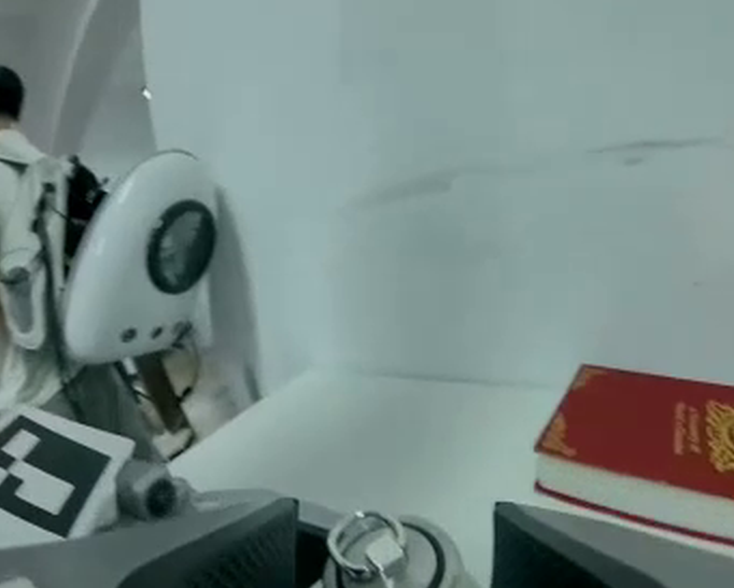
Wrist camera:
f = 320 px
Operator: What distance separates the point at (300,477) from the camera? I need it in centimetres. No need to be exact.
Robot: 34 cm
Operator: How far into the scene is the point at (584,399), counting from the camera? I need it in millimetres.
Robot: 262 mm
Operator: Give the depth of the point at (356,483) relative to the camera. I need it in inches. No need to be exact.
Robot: 12 in
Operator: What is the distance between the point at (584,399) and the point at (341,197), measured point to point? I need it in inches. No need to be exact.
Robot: 16 in
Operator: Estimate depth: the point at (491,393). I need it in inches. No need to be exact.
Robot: 16 in
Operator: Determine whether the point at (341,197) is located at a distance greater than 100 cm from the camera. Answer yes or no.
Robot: no
